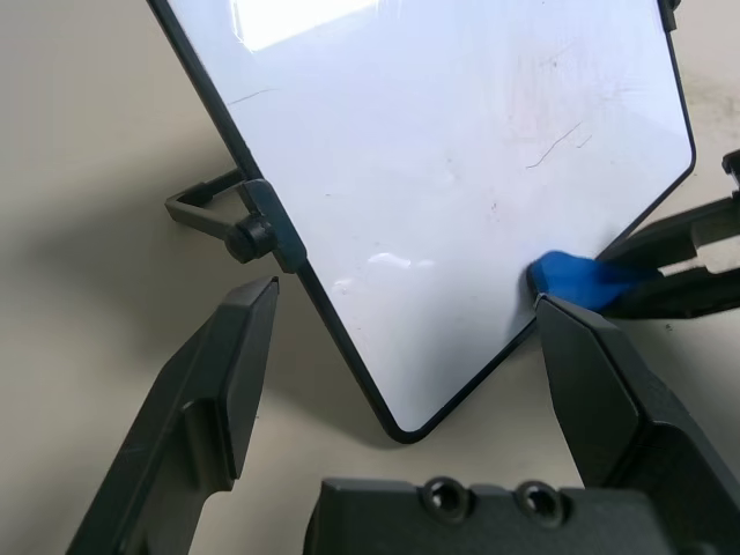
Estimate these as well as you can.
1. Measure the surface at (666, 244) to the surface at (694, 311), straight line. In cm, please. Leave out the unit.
3.4
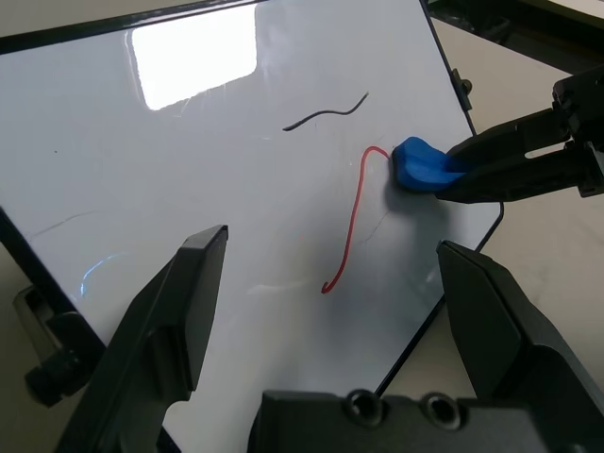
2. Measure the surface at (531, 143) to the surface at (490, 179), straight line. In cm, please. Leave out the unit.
3.5
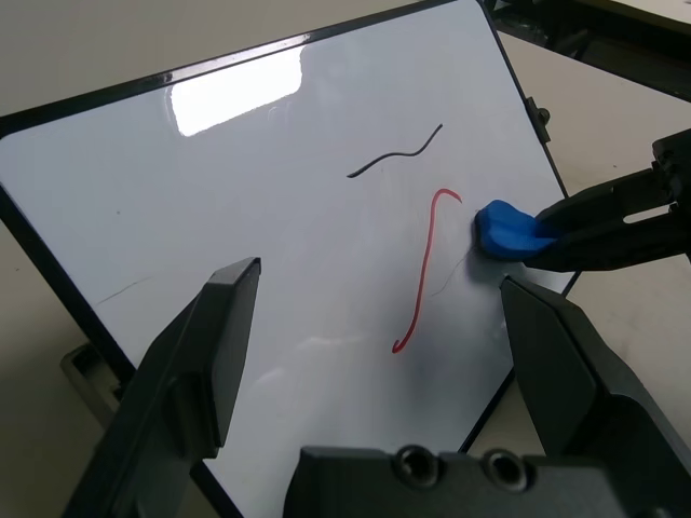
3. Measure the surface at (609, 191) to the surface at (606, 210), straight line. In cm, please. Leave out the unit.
1.0
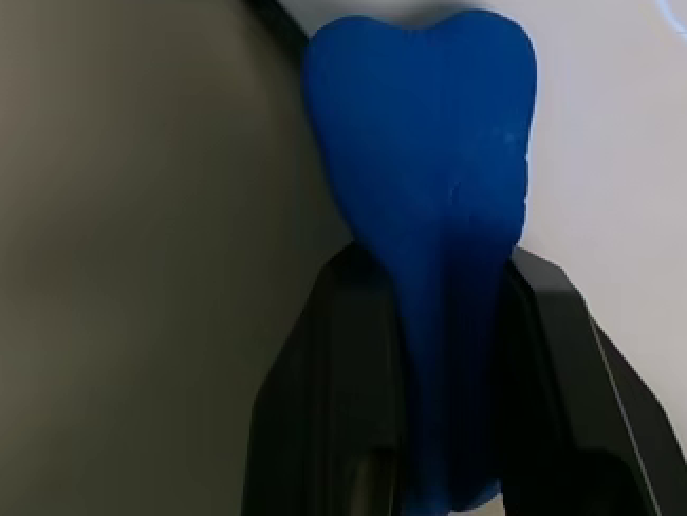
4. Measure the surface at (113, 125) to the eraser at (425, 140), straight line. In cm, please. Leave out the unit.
5.7
